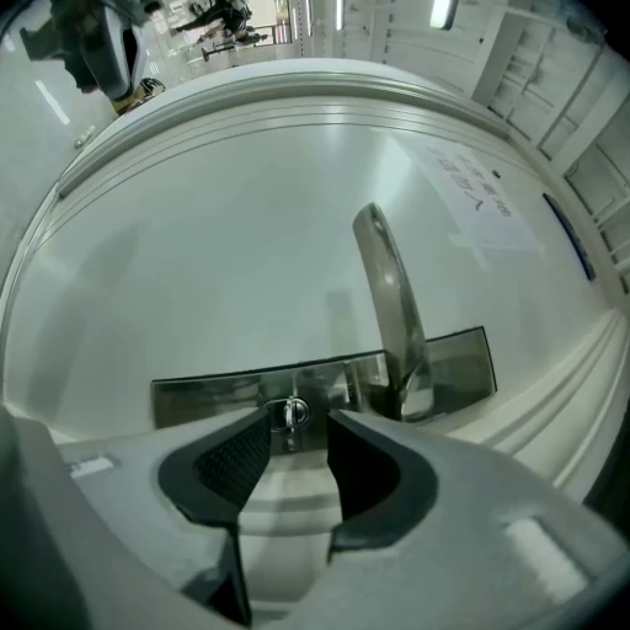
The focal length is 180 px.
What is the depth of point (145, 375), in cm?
14.6
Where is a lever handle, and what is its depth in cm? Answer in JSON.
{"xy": [386, 294], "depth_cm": 9.6}
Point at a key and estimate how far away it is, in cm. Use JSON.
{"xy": [292, 412], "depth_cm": 12.5}
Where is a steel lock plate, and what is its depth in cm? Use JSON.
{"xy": [201, 396], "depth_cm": 13.5}
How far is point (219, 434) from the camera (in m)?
0.064
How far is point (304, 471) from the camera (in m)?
0.110
